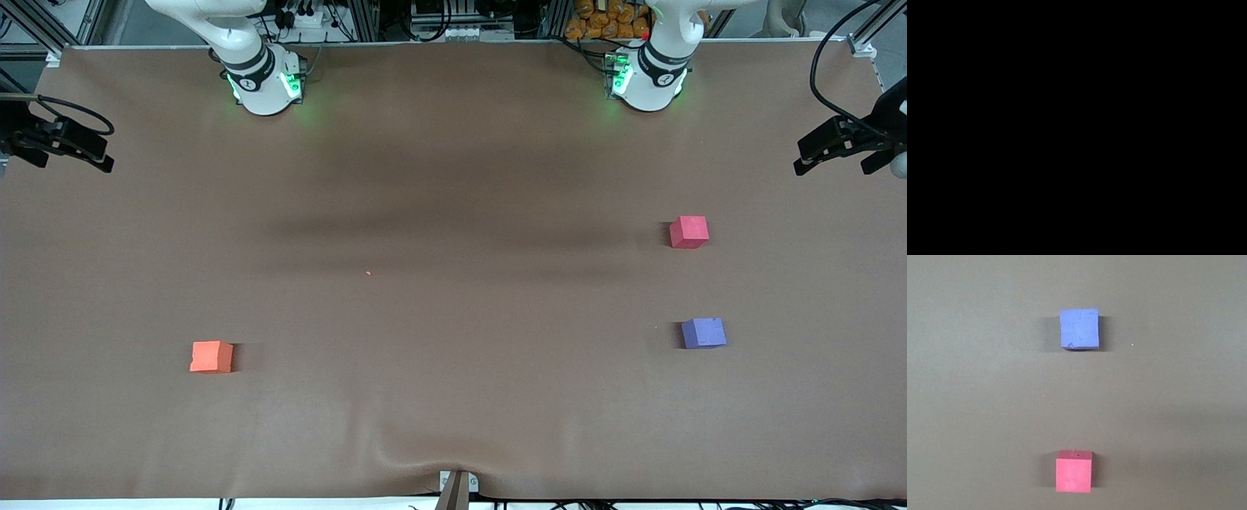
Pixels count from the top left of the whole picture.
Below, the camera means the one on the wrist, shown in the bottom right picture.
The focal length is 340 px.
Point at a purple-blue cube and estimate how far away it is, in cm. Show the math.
Position in the image: (1079, 328)
Edge pixels: (1079, 308), (1079, 350)
Size in the image = 350 − 308 = 42 px
Physical size ≈ 6.5 cm
Distance = focal length × physical size / size in the image = 340 × 6.5 / 42 = 52.6 cm
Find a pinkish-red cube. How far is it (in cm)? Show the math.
Position in the image: (1073, 471)
Edge pixels: (1072, 491), (1075, 450)
Size in the image = √((1075 − 1072)² + (491 − 450)²) = 41 px
Physical size ≈ 7.3 cm
Distance = focal length × physical size / size in the image = 340 × 7.3 / 41 = 60.5 cm
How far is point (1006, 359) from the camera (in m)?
0.61
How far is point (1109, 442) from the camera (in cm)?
62.9
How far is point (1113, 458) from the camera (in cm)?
63.4
